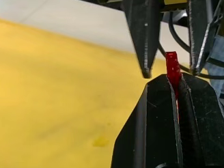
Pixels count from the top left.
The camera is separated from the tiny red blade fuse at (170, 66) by 9 cm.
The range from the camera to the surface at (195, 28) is 11 cm.
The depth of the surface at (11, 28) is 53 cm.
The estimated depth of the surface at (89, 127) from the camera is 35 cm.
